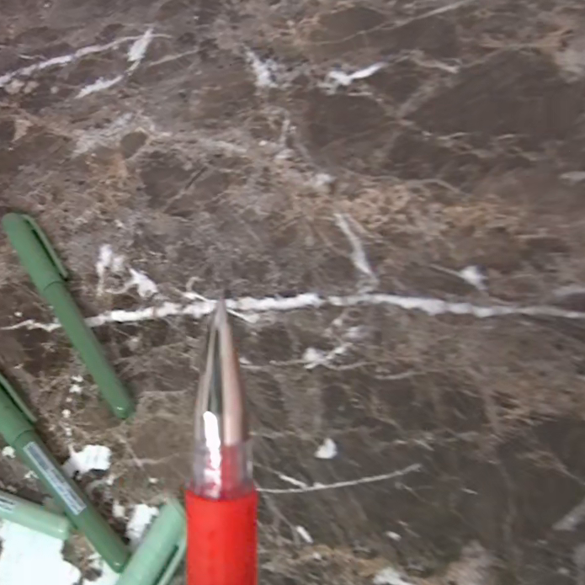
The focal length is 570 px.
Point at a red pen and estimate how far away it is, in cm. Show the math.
Pixel: (222, 498)
Edges: (186, 582), (256, 582)
Apparent span = 256 − 186 = 70 px
True span ≈ 1.0 cm
Distance from the camera = focal length × true span / apparent span = 570 × 1.0 / 70 = 8.1 cm
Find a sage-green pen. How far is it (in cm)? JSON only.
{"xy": [37, 256], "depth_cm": 30.3}
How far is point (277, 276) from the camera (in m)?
0.264
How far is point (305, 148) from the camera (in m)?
0.280
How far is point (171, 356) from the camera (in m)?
0.271
